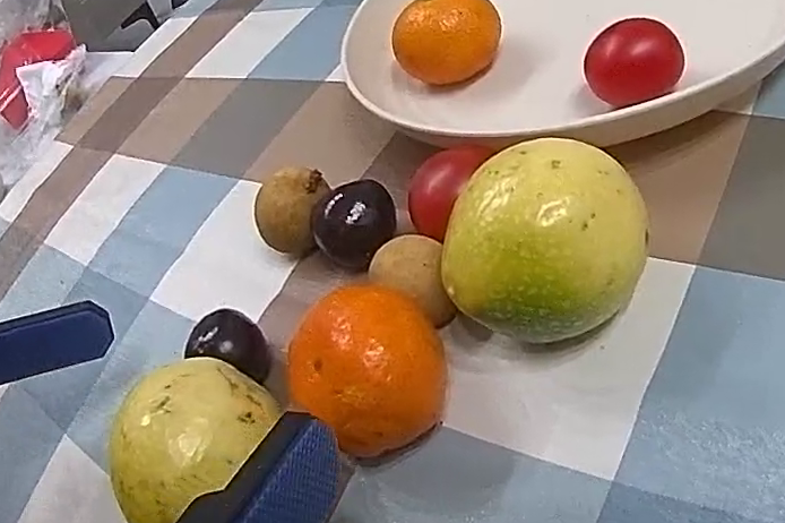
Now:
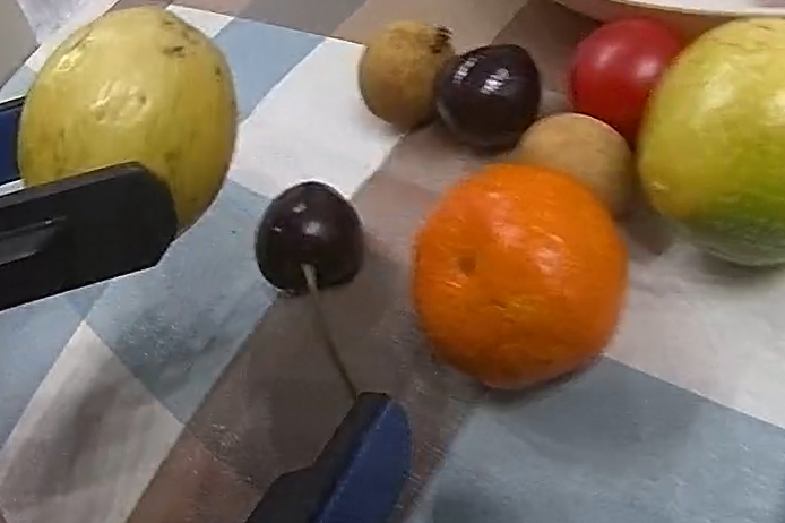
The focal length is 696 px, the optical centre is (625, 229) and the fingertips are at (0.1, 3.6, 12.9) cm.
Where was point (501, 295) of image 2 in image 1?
[340, 387]
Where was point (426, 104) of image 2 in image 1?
[307, 237]
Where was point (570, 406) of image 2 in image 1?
[416, 466]
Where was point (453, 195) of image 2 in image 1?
[312, 312]
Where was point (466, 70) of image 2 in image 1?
[333, 205]
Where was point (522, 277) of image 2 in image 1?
[353, 372]
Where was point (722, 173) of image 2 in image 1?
[488, 277]
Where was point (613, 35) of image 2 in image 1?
[442, 162]
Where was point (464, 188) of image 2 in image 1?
[319, 307]
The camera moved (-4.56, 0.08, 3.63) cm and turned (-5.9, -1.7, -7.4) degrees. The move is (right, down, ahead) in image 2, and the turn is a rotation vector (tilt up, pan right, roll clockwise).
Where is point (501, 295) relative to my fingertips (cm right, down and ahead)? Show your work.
Match in image 1: (340, 387)
Lens distortion: too large to triangulate
Depth by eye ≈ 12.5 cm
Right of the camera = (x − centre x) × depth / focal length = (501 − 625) × 12.5 / 696 = -2.2 cm
Down from the camera = (y − centre y) × depth / focal length = (295 − 229) × 12.5 / 696 = 1.2 cm
From the fingertips = (right, down, depth) − fingertips = (-2.2, 1.2, 12.5) − (0.1, 3.6, 12.9) = (-2.3, -2.4, -0.4) cm
Between the fingers? no
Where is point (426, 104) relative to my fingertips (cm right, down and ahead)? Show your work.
Match in image 1: (307, 237)
Lens distortion: too large to triangulate
Depth by eye ≈ 19.5 cm
Right of the camera ≈ -5.8 cm
Down from the camera ≈ -3.6 cm
From the fingertips = (right, down, depth) − fingertips = (-5.8, -3.6, 19.5) − (0.1, 3.6, 12.9) = (-5.9, -7.2, 6.6) cm
Between the fingers? no
